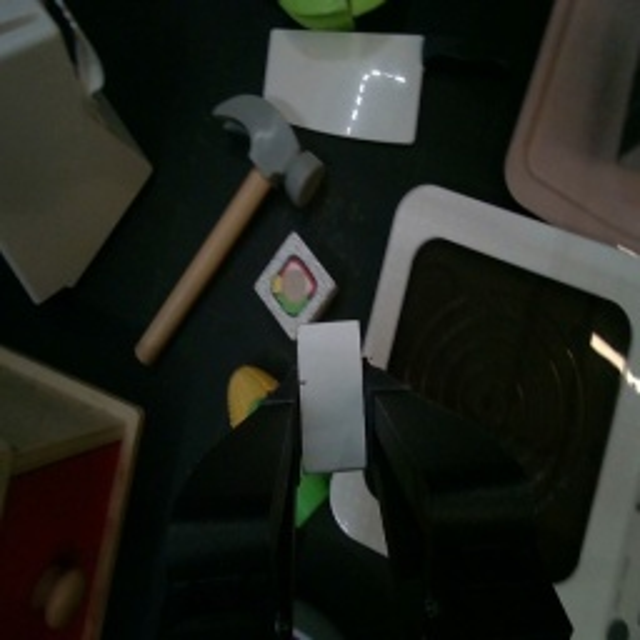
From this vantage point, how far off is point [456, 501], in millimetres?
71mm

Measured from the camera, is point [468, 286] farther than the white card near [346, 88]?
Nope

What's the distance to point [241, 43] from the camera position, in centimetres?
27.2cm

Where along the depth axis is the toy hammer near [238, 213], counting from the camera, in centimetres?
25.0cm

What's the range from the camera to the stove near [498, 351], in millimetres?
202mm

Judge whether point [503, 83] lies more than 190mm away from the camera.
Yep

